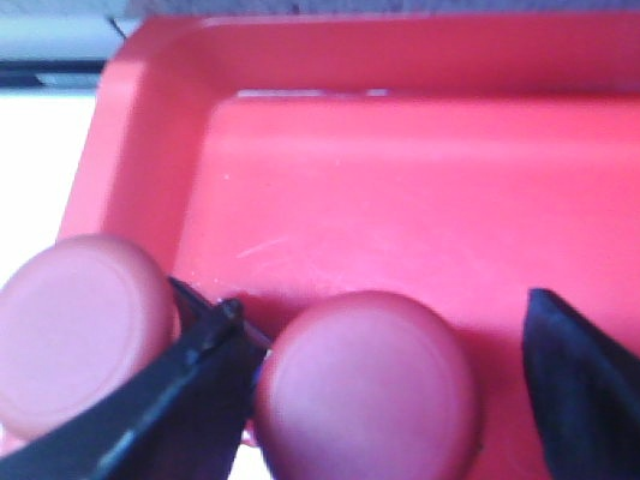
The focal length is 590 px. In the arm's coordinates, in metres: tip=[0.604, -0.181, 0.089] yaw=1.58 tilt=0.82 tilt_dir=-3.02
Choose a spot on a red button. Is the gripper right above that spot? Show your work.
Red button: at (366, 385)
Going straight down, the gripper lands at: (395, 340)
Offset right in the picture ≈ -0.003 m
Offset up in the picture ≈ -0.011 m
Picture right, in the arm's axes = (cos(yaw), sin(yaw)) = (cos(1.58), sin(1.58)) = (-0.009, 1.000)
Picture up, in the arm's axes = (-sin(yaw), cos(yaw)) = (-1.000, -0.009)
Move = offset right * picture right + offset up * picture up = -0.003 * (-0.009, 1.000) + (-0.011) * (-1.000, -0.009) = (0.011, -0.003) m
Target = tip + move = (0.604, -0.181) + (0.011, -0.003) = (0.615, -0.184) m
Distance to move = sqrt(0.011^2 + (-0.003)^2) = 0.011 m
Lined up (within 0.02 m)? 0.011 < 0.02, so yes
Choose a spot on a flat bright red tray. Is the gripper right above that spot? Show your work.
Flat bright red tray: at (480, 180)
Going straight down, the gripper lands at: (395, 340)
Offset right in the picture ≈ 0.022 m
Offset up in the picture ≈ 0.060 m
Picture right, in the arm's axes = (cos(yaw), sin(yaw)) = (cos(1.58), sin(1.58)) = (-0.009, 1.000)
Picture up, in the arm's axes = (-sin(yaw), cos(yaw)) = (-1.000, -0.009)
Move = offset right * picture right + offset up * picture up = 0.022 * (-0.009, 1.000) + 0.060 * (-1.000, -0.009) = (-0.060, 0.021) m
Target = tip + move = (0.604, -0.181) + (-0.060, 0.021) = (0.544, -0.160) m
Distance to move = sqrt((-0.060)^2 + 0.021^2) = 0.064 m
Lined up (within 0.02 m)? 0.064 >= 0.02, so no
